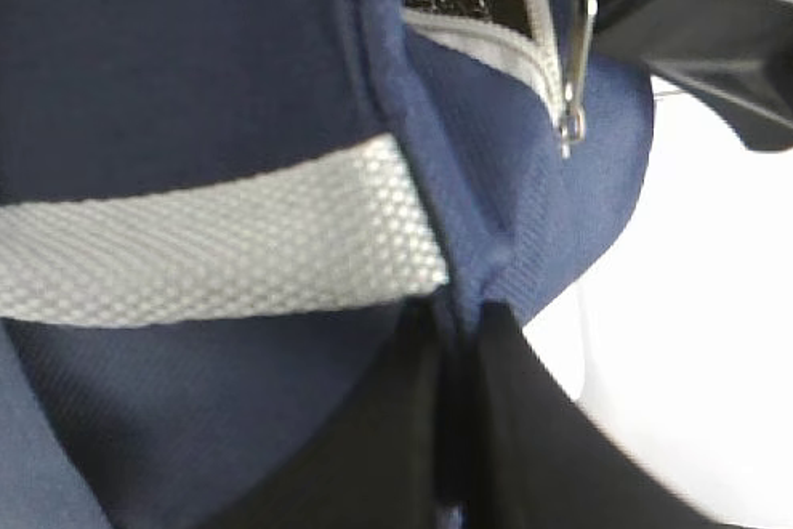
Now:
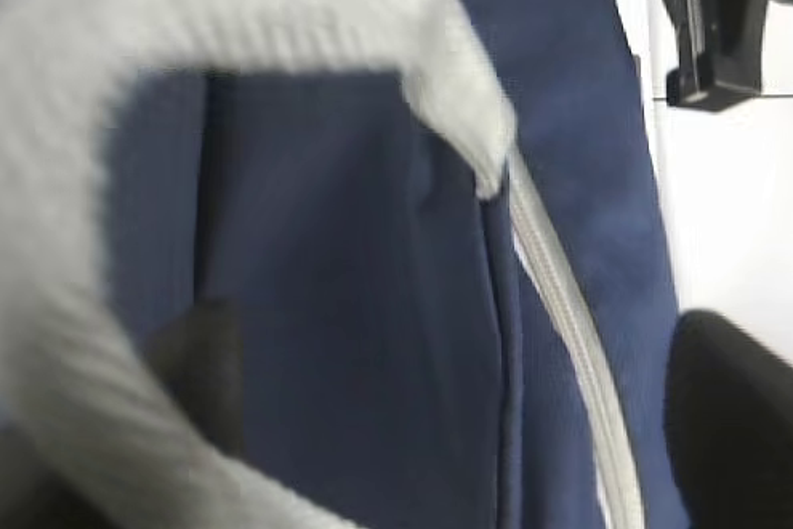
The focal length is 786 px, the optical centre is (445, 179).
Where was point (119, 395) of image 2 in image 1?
on the gripper
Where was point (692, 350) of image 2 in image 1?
on the gripper
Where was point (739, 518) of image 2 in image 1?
on the gripper
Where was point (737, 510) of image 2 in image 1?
on the gripper
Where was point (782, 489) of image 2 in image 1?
on the gripper
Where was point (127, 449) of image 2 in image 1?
on the gripper
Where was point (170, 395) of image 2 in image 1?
on the gripper
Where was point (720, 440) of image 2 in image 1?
on the gripper
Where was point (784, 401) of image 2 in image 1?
on the gripper
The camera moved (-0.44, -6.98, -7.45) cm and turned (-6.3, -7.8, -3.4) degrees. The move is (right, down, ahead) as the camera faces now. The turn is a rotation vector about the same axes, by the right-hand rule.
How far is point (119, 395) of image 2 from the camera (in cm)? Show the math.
In image 1: it moves with the camera, so can't triangulate
Estimated depth ≈ 8.5 cm
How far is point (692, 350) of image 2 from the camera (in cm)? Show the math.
In image 1: it moves with the camera, so can't triangulate
Estimated depth ≈ 11.1 cm
